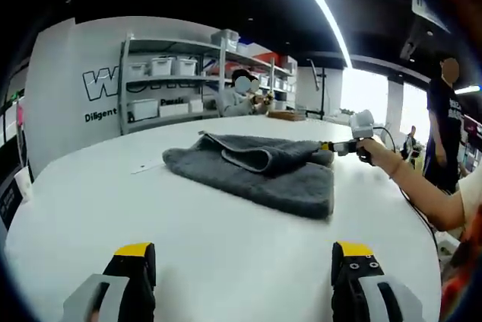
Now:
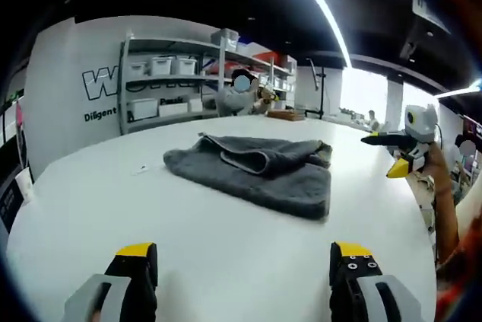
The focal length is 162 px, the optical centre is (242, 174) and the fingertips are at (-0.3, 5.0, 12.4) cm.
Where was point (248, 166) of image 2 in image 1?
[250, 164]
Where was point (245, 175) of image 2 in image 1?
[246, 174]
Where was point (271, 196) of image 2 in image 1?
[274, 195]
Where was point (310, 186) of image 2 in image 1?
[313, 185]
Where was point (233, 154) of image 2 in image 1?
[234, 152]
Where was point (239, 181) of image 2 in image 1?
[240, 180]
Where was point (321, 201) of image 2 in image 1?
[324, 200]
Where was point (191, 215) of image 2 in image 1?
[190, 215]
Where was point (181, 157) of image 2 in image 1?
[180, 155]
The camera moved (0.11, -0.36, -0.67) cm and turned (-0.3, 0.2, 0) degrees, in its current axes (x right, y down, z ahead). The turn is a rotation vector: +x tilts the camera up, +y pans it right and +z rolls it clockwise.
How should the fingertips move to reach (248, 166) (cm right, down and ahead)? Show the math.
Same point in image 1: (250, 164)
Lens distortion: small
Without the rotation = (250, 164) rotated by (0.3, -0.2, 0) degrees = (249, 163)
Disparity in y = 163 − 166 = -3 px, too small to triangulate
Estimated depth ≈ 30.2 cm
Right of the camera = (x − centre x) × depth / focal length = (248 − 242) × 30.2 / 162 = 1.1 cm
Down from the camera = (y − centre y) × depth / focal length = (166 − 174) × 30.2 / 162 = -1.5 cm
From the fingertips = (right, down, depth) − fingertips = (1.1, -1.5, 30.2) − (-0.3, 5.0, 12.4) = (1.4, -6.5, 17.8) cm
Would the fingertips close on that exact spot? no
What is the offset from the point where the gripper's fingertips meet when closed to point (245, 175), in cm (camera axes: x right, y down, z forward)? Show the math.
Same point in image 1: (246, 174)
Lens distortion: small
Without the rotation = (246, 174) rotated by (0.3, -0.2, 0) degrees = (245, 173)
Disparity in y = 173 − 175 = -2 px, too small to triangulate
Estimated depth ≈ 28.1 cm
Right of the camera = (x − centre x) × depth / focal length = (245 − 242) × 28.1 / 162 = 0.5 cm
Down from the camera = (y − centre y) × depth / focal length = (175 − 174) × 28.1 / 162 = 0.2 cm
From the fingertips = (right, down, depth) − fingertips = (0.5, 0.2, 28.1) − (-0.3, 5.0, 12.4) = (0.8, -4.8, 15.7) cm
Would the fingertips close on that exact spot? no
